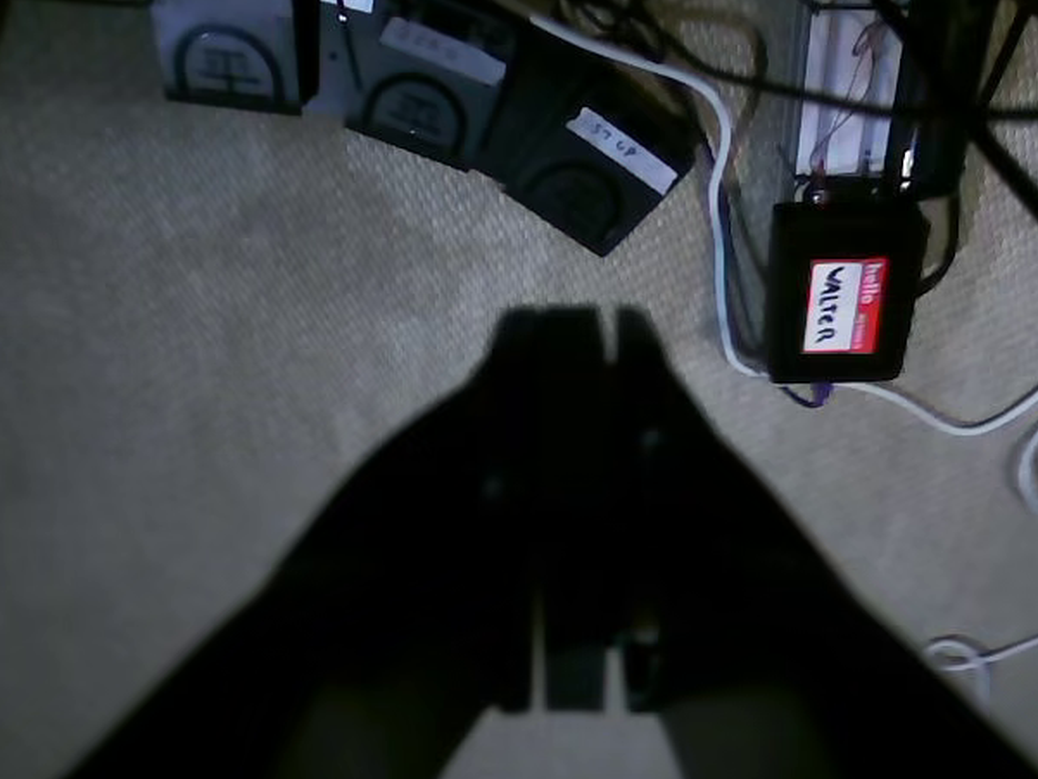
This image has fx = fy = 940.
The labelled black box is roughly 9 centimeters across.
The depth of the labelled black box is 56 centimeters.
